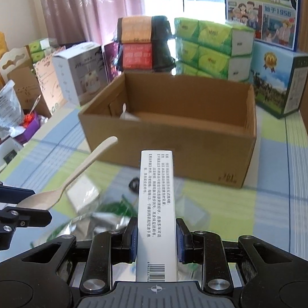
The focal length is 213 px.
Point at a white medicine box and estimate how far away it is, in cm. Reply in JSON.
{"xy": [155, 203], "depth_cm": 13.6}
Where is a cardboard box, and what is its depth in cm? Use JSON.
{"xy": [171, 129], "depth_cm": 34.9}
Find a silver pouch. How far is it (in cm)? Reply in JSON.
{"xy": [105, 220], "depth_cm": 33.5}
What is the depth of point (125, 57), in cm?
62.6
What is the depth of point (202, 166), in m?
0.39
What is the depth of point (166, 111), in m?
0.58
